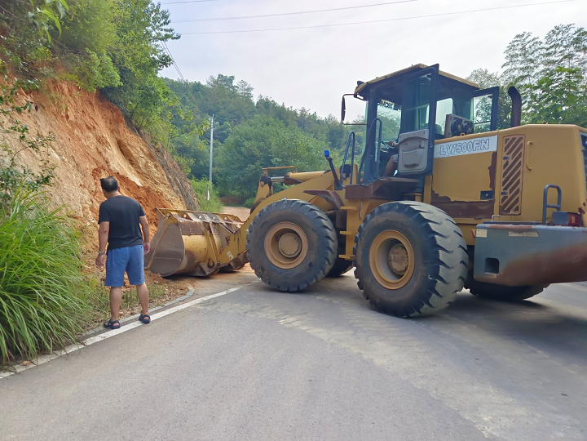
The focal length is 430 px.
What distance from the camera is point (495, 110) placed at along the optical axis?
22.4ft

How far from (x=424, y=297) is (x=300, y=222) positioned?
8.34 feet

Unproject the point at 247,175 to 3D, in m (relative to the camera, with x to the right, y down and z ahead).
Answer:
(-4.18, -4.10, 39.09)

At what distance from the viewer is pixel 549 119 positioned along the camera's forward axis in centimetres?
1103

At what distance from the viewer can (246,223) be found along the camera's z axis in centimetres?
828

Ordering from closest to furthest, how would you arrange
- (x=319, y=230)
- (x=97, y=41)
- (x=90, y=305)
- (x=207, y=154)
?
(x=90, y=305)
(x=319, y=230)
(x=97, y=41)
(x=207, y=154)

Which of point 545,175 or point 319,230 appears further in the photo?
point 319,230

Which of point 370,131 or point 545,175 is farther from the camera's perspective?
point 370,131

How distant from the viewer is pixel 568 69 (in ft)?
34.3

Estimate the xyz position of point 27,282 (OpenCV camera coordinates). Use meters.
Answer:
(-2.47, 0.57, 4.00)

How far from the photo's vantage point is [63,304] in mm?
4160

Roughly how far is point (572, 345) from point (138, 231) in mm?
5023

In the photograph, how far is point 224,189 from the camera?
41.9 meters

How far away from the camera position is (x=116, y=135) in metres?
11.4

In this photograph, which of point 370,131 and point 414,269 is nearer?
point 414,269

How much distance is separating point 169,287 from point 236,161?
1334 inches

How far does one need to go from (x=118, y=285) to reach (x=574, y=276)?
487 centimetres

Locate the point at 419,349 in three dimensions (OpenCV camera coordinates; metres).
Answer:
(1.24, 1.27, 4.23)

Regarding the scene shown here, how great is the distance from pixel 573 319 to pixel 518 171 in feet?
7.67

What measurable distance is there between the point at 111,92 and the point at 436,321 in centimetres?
1020

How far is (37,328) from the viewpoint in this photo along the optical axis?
380 cm

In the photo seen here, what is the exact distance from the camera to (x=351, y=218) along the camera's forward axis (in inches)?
275

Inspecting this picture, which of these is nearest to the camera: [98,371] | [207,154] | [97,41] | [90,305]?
[98,371]
